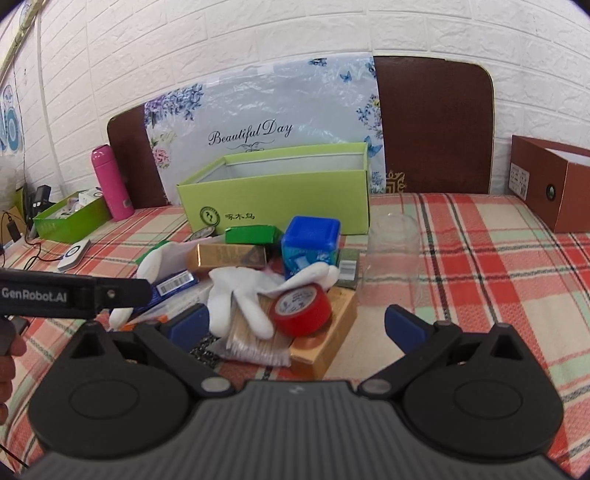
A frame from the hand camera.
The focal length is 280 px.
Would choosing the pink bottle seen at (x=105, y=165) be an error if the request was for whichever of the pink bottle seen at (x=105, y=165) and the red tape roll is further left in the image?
No
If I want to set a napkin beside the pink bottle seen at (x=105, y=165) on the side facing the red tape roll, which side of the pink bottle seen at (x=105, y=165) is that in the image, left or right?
Right
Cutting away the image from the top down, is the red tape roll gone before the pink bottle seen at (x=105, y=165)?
No
